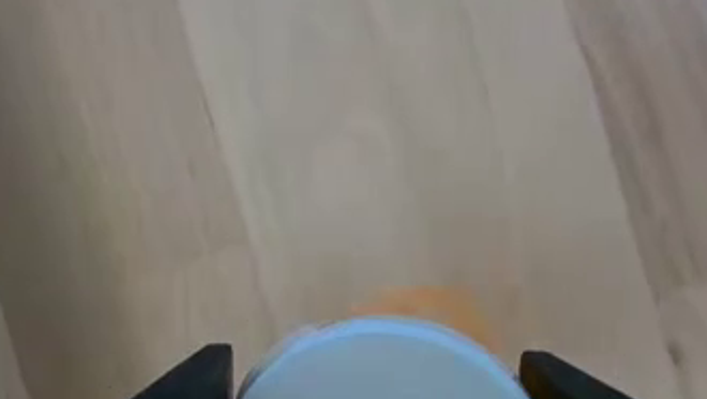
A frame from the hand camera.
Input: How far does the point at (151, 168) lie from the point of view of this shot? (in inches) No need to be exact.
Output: 7 inches
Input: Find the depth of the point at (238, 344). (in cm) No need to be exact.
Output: 18 centimetres
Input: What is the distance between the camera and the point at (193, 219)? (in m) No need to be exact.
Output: 0.19 metres
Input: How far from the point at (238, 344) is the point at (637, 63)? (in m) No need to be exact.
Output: 0.12 metres
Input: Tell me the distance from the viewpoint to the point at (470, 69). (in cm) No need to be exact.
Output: 18 centimetres
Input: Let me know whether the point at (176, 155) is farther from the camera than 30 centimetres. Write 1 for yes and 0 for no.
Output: 0
